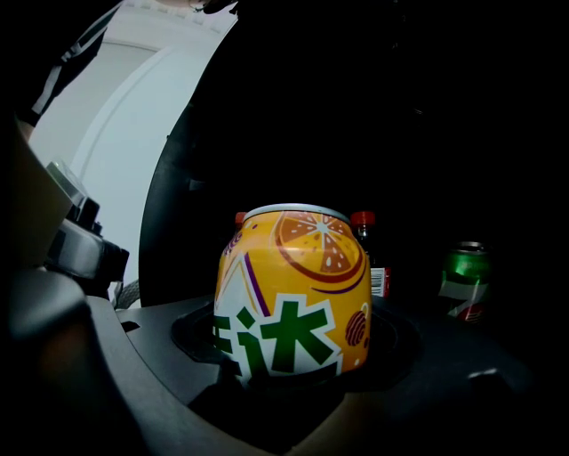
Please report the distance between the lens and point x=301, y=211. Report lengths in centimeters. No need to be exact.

approx. 9 centimeters

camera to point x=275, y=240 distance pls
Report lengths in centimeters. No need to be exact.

approx. 8 centimeters

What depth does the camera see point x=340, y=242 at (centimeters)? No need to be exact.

approx. 8 centimeters

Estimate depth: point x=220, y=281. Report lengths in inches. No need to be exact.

approx. 3 inches

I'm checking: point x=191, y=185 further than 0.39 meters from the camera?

no

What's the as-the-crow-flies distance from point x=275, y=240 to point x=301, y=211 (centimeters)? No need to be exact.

approx. 3 centimeters

